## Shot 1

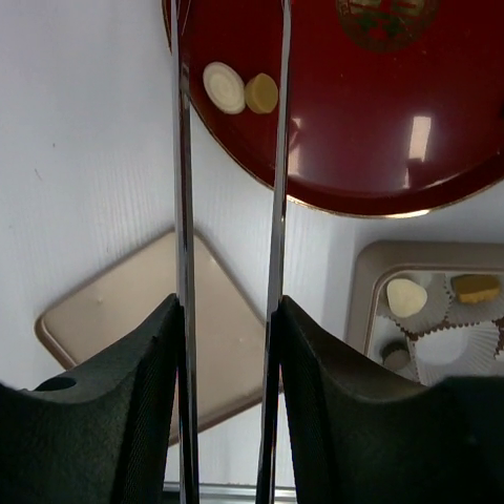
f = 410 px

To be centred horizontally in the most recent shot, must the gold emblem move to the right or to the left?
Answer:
left
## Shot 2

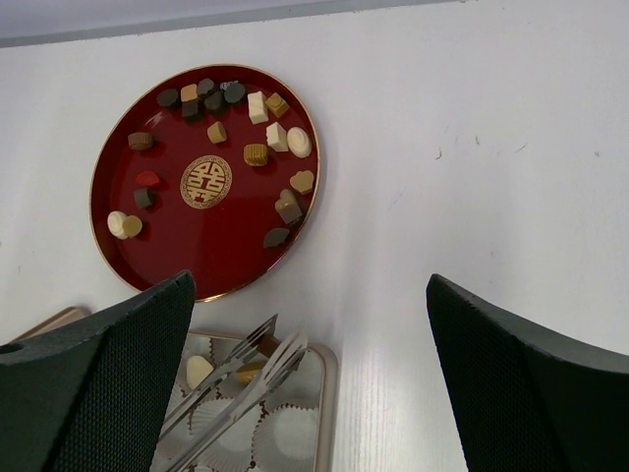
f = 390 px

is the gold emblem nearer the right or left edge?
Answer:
left
